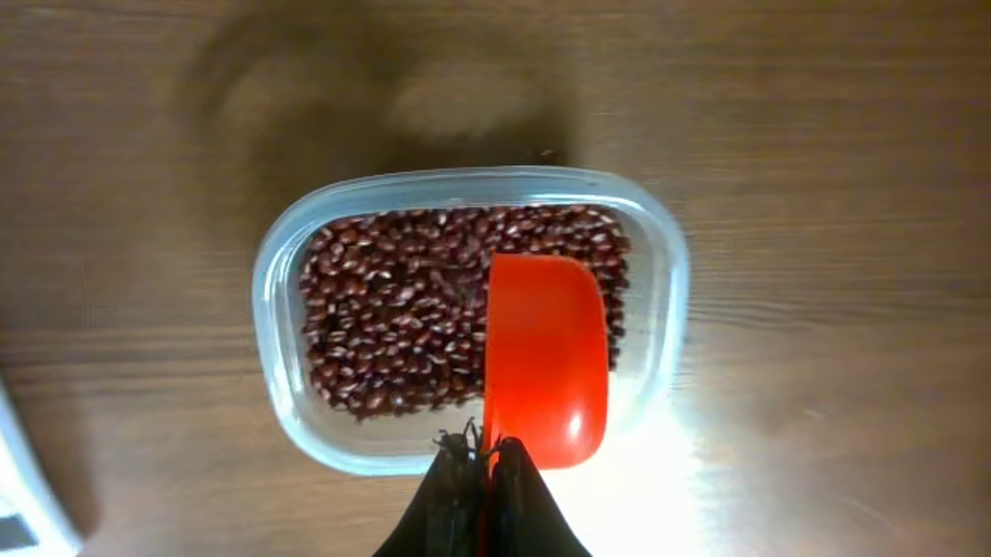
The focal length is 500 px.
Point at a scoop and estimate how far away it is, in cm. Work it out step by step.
Pixel: (545, 341)
Opposite edges: (487, 359), (608, 364)
Size in pixels = sqrt((608 - 487)**2 + (364 - 359)**2) = 121 px
Real size ~ 2.8 cm
Depth = focal length * real size / size in pixels = 500 * 2.8 / 121 = 11.6 cm
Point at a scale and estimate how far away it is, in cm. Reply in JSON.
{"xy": [39, 534], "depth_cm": 25.2}
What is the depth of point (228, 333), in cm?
24.9
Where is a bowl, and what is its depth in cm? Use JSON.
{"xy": [383, 446], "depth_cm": 20.6}
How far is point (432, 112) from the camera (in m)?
0.229
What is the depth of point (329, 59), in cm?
21.6
